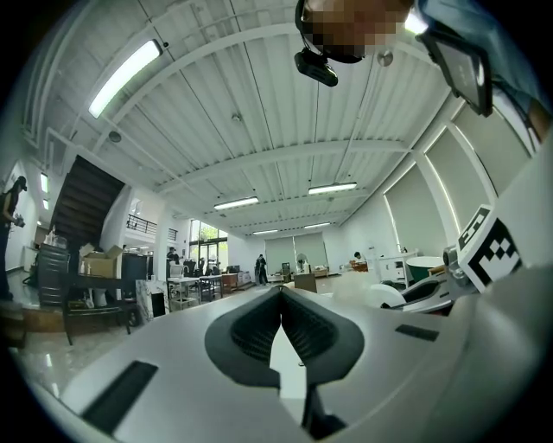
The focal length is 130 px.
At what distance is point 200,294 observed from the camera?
10.726 feet

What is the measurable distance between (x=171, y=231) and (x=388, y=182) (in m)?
8.630

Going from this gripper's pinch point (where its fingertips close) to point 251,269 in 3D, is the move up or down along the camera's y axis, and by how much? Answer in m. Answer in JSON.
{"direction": "down", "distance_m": 2.015}

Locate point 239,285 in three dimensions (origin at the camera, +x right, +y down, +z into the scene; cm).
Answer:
(-179.5, 289.3, 547.9)

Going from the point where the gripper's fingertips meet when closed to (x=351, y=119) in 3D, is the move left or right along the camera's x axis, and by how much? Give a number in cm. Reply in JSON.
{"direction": "right", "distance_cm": 113.1}

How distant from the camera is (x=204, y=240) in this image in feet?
18.222

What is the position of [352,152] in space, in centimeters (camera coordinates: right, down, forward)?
(148.1, -142.2, 226.9)

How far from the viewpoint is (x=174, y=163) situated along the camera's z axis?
2016 millimetres

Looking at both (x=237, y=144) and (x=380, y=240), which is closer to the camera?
(x=237, y=144)

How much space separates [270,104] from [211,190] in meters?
2.465

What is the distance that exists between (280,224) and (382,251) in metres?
3.843

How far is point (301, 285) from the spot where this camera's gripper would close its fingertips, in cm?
297.7

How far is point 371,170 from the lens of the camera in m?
2.847

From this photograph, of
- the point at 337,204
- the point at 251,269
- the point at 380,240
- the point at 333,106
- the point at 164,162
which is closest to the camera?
the point at 333,106

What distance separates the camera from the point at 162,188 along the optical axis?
241.1 centimetres

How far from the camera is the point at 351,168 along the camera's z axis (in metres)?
2.751

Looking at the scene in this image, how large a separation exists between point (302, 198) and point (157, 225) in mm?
4027

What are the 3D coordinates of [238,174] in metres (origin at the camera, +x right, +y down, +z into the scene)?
(-0.872, -1.046, 2.665)

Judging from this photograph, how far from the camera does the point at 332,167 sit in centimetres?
269.7

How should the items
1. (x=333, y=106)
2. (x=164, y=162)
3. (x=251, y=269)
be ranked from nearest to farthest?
(x=333, y=106)
(x=164, y=162)
(x=251, y=269)

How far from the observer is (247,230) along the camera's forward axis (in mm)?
5318

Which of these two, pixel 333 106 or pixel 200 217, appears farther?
pixel 200 217

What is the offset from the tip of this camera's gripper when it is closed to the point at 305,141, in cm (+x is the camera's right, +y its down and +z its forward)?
(44.9, -146.7, 192.7)

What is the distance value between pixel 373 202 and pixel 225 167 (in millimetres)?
4475

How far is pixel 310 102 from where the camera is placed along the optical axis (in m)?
1.366

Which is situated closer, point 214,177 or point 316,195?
point 214,177

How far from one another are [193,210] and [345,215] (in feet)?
17.960
